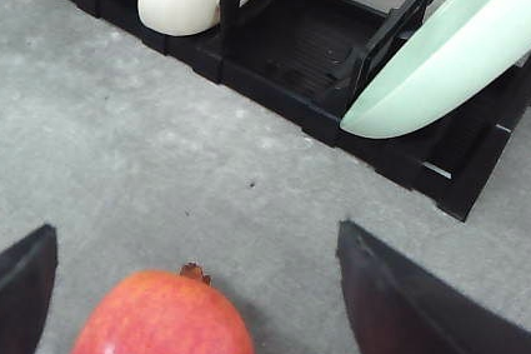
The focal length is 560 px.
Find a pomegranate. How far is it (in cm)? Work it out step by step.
Position in the image: (164, 342)
Opposite edges: (79, 335), (249, 335)
Apparent span = 249 - 79 = 170 px
Physical span ~ 7.0 cm
Depth = focal length * physical span / apparent span = 560 * 7.0 / 170 = 23.1 cm
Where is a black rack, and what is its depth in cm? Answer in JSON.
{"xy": [302, 48], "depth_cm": 40.6}
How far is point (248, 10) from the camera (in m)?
0.40
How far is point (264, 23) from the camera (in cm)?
42.0
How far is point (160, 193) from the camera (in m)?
0.34
